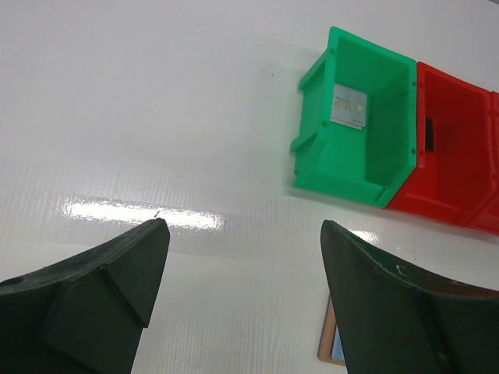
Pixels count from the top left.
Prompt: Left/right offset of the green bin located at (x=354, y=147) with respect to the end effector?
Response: It's 139 millimetres right.

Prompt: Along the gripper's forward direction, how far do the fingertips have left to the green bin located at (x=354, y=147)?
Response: The green bin located at (x=354, y=147): 216 millimetres.

